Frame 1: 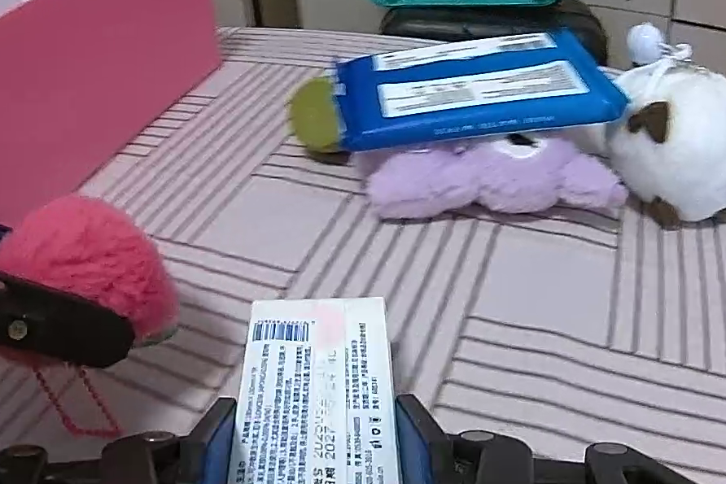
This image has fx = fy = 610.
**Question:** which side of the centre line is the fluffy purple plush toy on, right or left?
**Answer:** right

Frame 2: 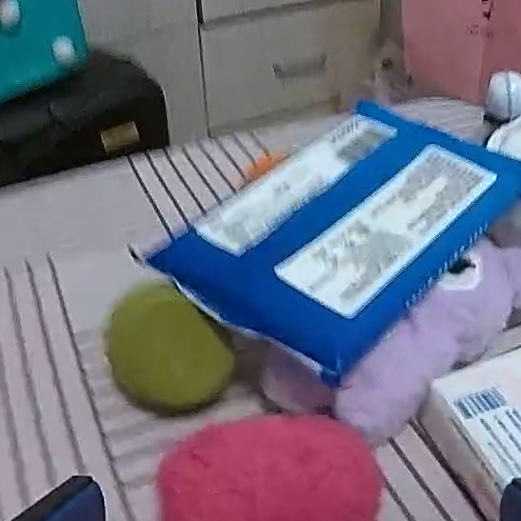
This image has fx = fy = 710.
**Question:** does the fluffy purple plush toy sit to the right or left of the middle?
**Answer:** right

